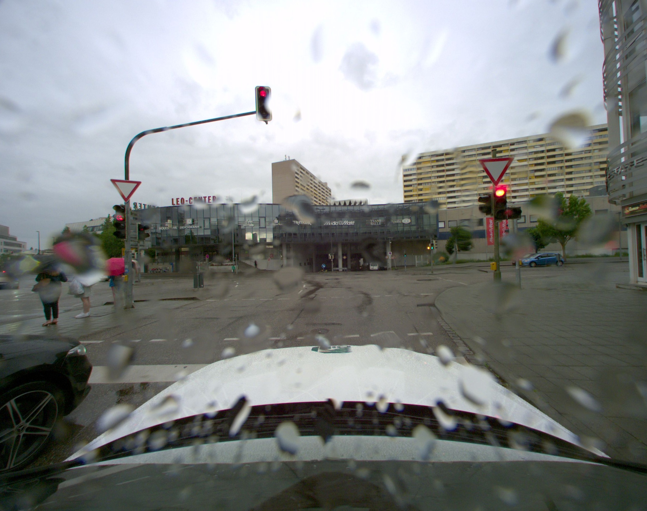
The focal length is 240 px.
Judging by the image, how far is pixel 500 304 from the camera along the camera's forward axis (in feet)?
21.4

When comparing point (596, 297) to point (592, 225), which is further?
point (592, 225)

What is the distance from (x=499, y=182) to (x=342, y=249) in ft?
173

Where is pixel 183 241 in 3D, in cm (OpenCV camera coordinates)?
(-2528, -210, 4240)

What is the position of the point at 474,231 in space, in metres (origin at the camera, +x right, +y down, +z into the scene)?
(30.28, -4.49, 49.89)

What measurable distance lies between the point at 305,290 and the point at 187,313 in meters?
5.81

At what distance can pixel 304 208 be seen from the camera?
45731 millimetres

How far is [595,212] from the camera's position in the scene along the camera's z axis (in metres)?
30.7

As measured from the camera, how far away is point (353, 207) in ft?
156

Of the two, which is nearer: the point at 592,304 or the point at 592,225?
the point at 592,304

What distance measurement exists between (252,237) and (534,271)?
38393 mm

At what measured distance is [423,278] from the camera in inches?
663

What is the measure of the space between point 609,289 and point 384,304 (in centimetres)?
804

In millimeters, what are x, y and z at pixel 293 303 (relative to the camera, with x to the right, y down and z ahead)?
(-1169, 1658, 8242)

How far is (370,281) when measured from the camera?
16.2 m

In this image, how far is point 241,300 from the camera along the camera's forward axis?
9314mm

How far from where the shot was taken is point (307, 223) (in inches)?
1791

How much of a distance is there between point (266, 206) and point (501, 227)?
138ft

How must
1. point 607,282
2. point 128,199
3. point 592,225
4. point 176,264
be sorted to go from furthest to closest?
point 176,264 → point 592,225 → point 607,282 → point 128,199

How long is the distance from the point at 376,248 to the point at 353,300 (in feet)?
161

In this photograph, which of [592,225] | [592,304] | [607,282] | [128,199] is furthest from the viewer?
[592,225]

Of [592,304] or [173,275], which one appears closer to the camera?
[592,304]

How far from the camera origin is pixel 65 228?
70.7 m
